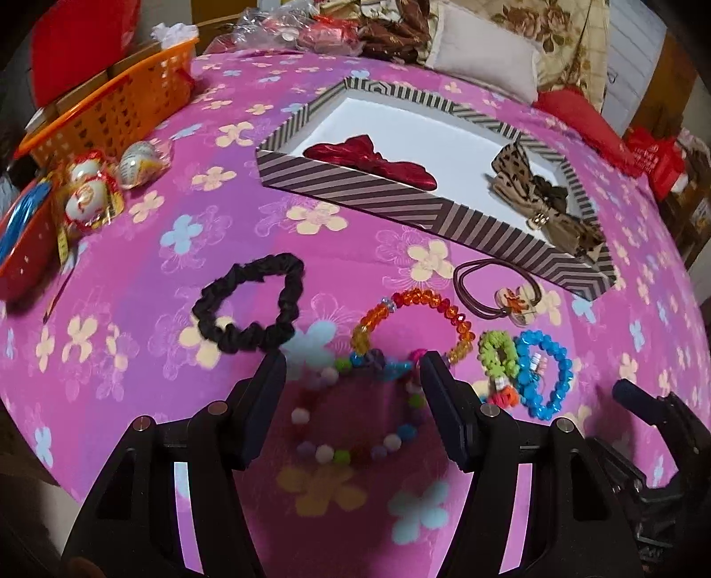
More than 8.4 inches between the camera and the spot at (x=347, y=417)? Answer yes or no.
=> No.
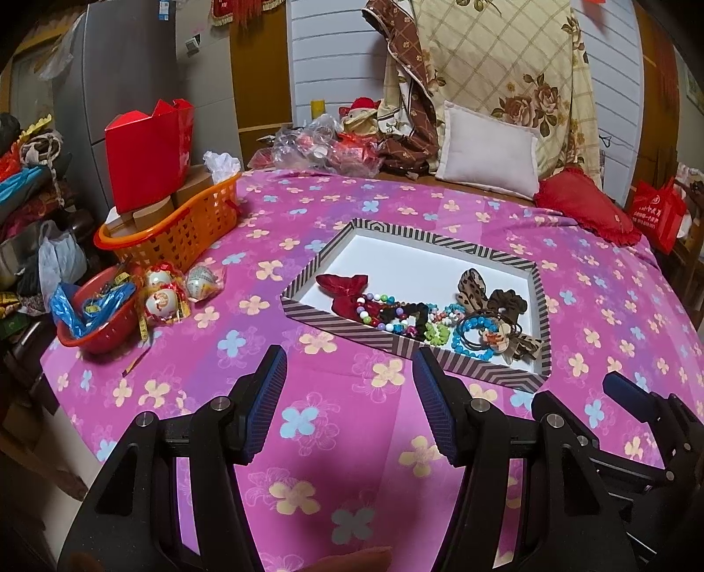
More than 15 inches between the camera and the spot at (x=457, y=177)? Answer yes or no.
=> Yes.
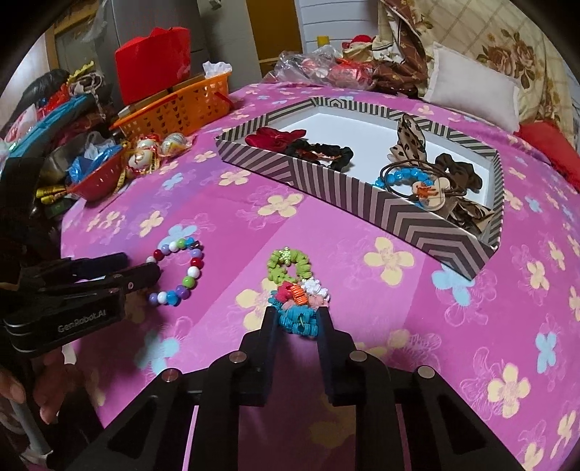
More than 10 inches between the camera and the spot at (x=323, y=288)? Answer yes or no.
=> No.
